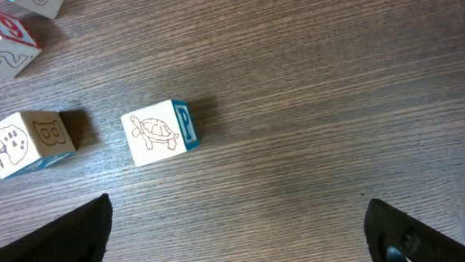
1. Hey, is the turtle cube at <158, 124> within 1.6 inches of your fingertips right now? Yes or no?
no
2. Determine the lateral and vertical displacement of the end effector required to align it with the red-numbered cube at <10, 49> in the gripper's own frame. No need to be exact.
6 inches to the left / 2 inches up
3. How big is the sideways gap from the hand to the cream cube at <27, 141>, and which way? No need to be exact.
5 inches to the left
4. Give me the range from the camera to the red-numbered cube at <10, 49>. No need to be exact.
roughly 6 inches
5. How far in front of the end effector tip, along its axis, is the cream cube at <27, 141>? No need to be exact.
roughly 2 inches
